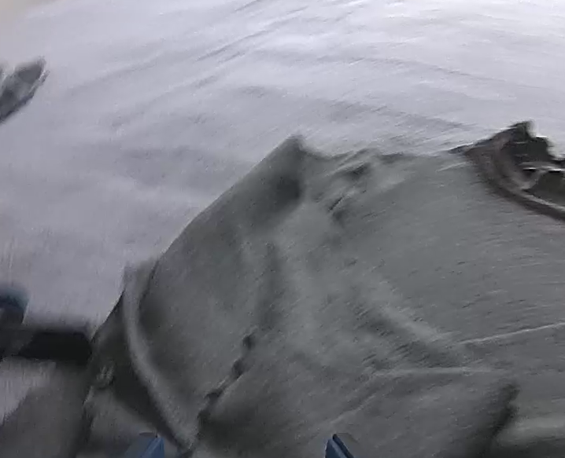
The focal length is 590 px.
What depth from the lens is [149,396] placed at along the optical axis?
22.0cm

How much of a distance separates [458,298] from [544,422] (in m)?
0.078

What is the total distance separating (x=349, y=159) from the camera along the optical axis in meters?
0.373

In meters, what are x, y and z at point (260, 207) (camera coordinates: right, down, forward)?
(-0.012, -0.012, 0.326)

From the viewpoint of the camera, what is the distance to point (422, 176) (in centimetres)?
35.5

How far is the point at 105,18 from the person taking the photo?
3.231 ft

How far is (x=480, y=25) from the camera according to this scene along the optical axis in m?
0.656

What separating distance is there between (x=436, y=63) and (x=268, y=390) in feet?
1.388

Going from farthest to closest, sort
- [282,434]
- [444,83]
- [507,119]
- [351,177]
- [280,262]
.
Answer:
[444,83] > [507,119] > [351,177] > [280,262] > [282,434]

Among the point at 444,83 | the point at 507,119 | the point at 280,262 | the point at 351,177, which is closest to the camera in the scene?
the point at 280,262

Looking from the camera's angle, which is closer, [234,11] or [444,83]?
[444,83]

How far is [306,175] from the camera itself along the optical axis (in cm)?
36.5

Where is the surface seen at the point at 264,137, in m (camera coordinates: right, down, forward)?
(-0.013, -0.068, 0.434)

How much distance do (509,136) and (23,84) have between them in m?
0.555

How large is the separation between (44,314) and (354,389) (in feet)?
0.570

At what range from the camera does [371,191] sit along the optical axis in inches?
13.55

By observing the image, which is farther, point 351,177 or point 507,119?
point 507,119

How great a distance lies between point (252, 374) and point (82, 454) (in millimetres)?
75

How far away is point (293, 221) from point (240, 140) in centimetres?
13.0

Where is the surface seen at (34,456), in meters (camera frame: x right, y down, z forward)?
(-0.101, 0.091, 0.209)

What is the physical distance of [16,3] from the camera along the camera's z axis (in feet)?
5.858

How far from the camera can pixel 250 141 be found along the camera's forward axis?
0.430 m

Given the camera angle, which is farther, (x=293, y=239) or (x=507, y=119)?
(x=507, y=119)
